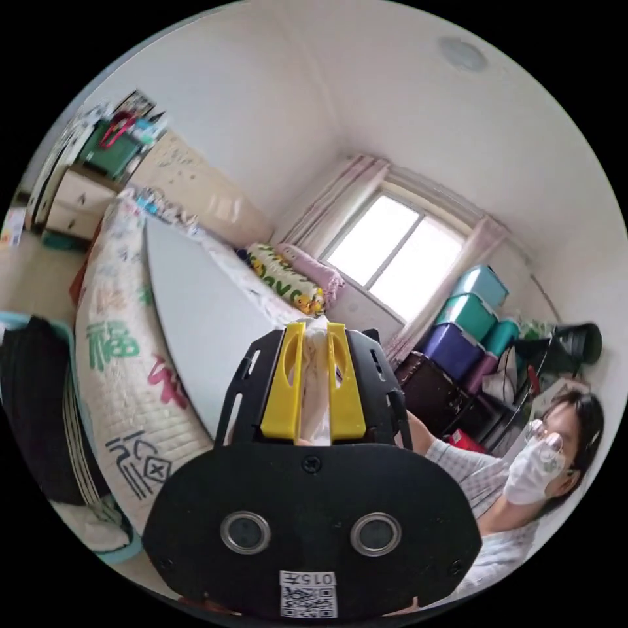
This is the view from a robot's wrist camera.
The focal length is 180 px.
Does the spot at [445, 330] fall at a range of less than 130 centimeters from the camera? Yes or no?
no
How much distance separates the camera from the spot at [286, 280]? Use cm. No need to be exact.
Roughly 210 centimeters from the viewpoint.
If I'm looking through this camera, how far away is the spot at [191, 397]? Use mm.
283 millimeters.
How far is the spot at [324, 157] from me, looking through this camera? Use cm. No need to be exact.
About 271 centimeters from the camera.
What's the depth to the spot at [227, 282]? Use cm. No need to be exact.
Roughly 108 centimeters.
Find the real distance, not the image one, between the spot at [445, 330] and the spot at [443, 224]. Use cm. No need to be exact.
Somewhere around 214 centimeters.
